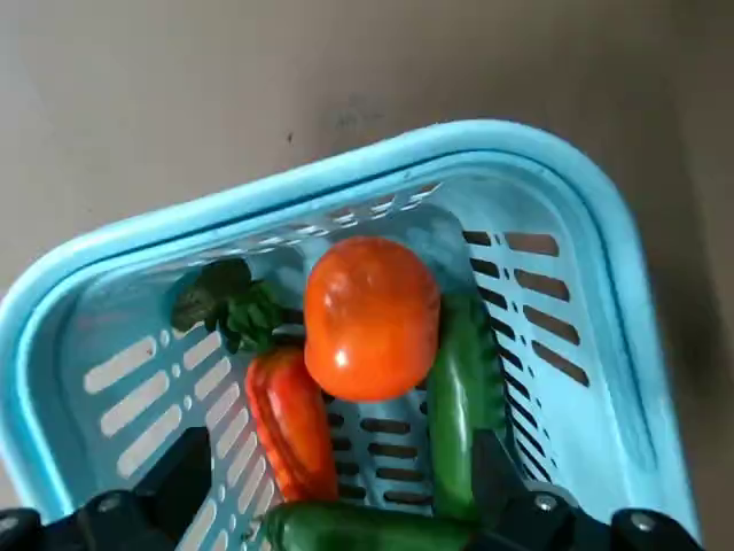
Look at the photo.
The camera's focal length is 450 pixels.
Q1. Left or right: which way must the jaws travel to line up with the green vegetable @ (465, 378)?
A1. Right

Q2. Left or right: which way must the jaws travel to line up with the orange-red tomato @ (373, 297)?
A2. Right

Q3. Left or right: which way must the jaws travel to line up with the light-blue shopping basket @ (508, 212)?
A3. Right

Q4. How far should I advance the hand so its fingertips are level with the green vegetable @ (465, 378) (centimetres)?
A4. 9 centimetres

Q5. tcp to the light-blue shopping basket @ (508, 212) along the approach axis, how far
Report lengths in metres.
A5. 0.03 metres

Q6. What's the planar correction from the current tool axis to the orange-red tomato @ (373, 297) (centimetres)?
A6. Right by 1 centimetre and up by 4 centimetres

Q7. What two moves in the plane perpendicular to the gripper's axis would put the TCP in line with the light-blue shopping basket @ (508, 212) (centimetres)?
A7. Right by 6 centimetres and up by 8 centimetres

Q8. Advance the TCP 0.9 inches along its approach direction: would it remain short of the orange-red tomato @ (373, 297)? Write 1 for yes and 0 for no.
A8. 1

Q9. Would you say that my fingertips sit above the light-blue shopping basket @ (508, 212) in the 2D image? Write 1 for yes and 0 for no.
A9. 0

